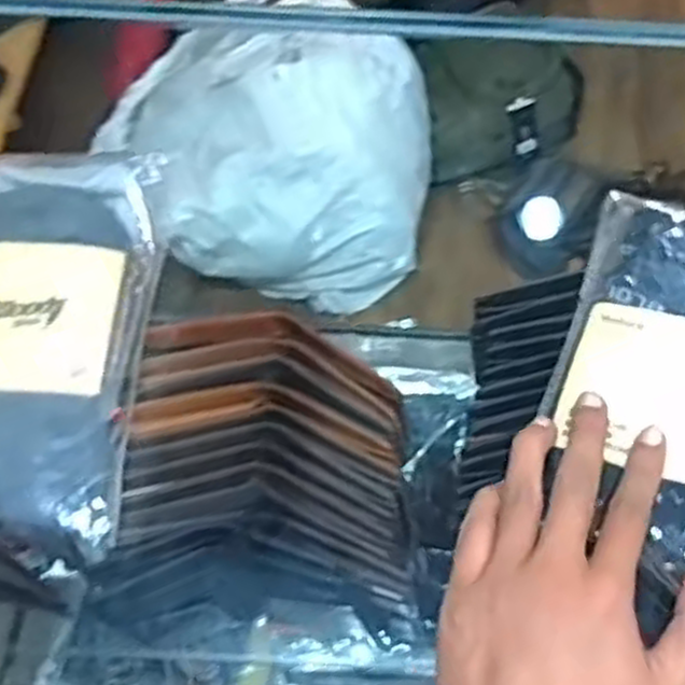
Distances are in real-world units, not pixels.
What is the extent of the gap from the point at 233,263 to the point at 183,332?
105.0cm

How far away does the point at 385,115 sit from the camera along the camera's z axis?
1.735 metres

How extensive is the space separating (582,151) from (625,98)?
14.9 cm

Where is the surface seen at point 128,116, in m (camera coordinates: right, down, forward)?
(-0.383, -0.405, 1.853)

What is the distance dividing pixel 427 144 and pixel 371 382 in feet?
4.068

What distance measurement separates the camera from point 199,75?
178.6cm

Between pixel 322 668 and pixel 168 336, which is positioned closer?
pixel 168 336

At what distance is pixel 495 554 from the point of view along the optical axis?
0.346 meters

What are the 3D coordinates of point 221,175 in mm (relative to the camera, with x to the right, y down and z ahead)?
(-202, -284, 1700)

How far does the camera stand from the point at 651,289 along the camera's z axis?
42.1cm

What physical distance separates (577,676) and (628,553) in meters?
0.060

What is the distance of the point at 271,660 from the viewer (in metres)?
0.922

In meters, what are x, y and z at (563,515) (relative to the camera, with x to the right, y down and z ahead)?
(0.093, 0.072, 0.347)

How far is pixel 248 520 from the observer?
63.0 centimetres

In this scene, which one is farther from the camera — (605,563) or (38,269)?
(38,269)

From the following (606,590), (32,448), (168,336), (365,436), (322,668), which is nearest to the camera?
(606,590)

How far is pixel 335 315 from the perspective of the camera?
1808mm

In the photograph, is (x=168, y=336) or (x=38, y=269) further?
(x=168, y=336)

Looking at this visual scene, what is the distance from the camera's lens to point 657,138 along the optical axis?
1981mm

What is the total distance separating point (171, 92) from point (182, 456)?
1.298m

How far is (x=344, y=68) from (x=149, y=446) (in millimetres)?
1208

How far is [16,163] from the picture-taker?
0.510 meters

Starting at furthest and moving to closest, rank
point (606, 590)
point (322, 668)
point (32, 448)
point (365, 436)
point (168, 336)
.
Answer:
point (322, 668) > point (168, 336) > point (365, 436) > point (32, 448) > point (606, 590)
